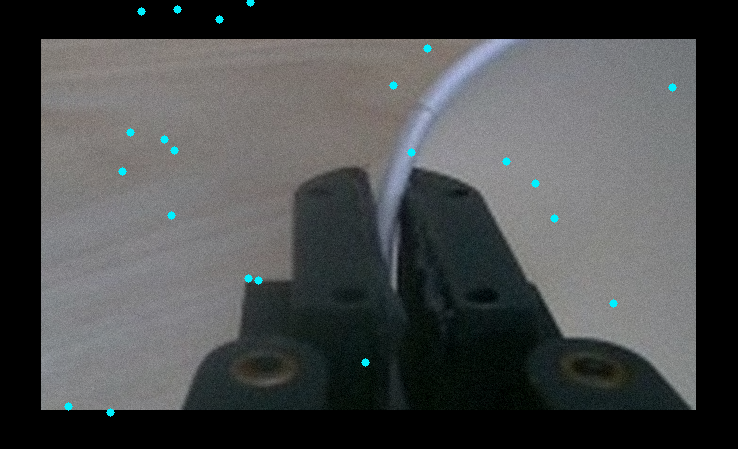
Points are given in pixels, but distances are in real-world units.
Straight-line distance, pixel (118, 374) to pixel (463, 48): 143 mm.
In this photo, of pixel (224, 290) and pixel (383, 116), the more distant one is pixel (383, 116).
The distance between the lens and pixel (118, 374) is 171 mm.
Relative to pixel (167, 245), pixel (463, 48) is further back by 65 mm.
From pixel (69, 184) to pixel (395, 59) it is 101 mm.
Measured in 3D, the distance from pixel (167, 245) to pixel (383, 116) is 73 mm.
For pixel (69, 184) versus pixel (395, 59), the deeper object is pixel (395, 59).
